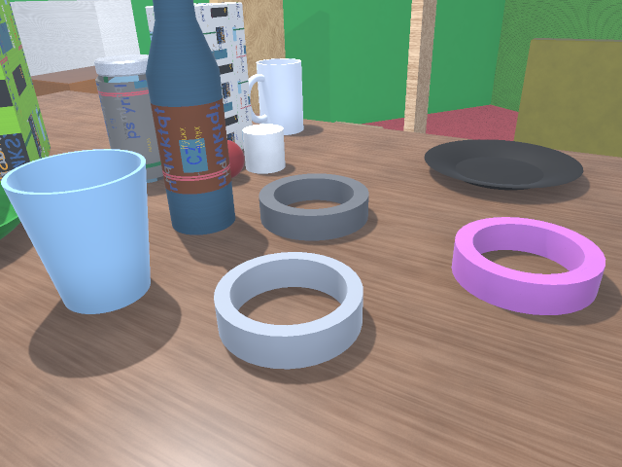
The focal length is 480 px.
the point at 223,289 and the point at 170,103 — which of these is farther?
the point at 170,103

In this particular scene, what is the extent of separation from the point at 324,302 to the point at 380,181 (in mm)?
241

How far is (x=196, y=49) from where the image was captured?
1.236 feet

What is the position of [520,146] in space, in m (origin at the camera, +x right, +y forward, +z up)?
(0.261, 0.600, 0.108)

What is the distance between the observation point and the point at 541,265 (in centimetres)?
37.5

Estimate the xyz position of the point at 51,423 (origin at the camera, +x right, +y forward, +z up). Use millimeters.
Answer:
(-134, 249, -98)

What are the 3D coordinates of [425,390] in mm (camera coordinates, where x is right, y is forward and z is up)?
(62, 263, -86)

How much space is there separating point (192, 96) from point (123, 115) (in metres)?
0.17

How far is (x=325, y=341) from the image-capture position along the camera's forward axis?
0.913 feet

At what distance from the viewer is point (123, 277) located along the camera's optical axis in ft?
1.08

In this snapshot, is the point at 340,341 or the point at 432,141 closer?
the point at 340,341

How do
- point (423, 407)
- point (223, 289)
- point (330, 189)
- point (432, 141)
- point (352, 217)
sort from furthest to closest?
1. point (432, 141)
2. point (330, 189)
3. point (352, 217)
4. point (223, 289)
5. point (423, 407)

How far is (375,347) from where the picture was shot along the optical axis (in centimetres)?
29.5

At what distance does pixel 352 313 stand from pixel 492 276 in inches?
4.15

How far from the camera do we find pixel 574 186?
0.52 m

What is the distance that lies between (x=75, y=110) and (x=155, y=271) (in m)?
0.67

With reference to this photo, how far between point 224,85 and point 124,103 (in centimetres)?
14.0

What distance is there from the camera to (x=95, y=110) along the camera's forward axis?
906 mm

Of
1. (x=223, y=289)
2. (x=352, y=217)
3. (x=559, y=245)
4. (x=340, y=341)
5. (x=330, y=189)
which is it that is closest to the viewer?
(x=340, y=341)

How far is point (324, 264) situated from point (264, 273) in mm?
44

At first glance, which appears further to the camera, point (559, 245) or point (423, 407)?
point (559, 245)

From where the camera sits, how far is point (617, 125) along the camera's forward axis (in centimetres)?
190.0

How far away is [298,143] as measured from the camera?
2.237ft
